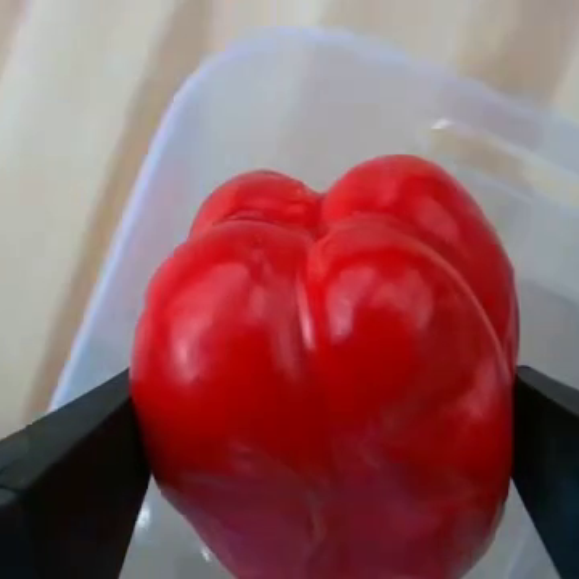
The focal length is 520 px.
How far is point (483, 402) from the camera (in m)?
0.082
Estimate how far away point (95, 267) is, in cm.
17.1
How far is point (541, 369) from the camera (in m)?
0.170
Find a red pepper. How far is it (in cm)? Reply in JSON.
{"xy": [325, 367], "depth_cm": 7.6}
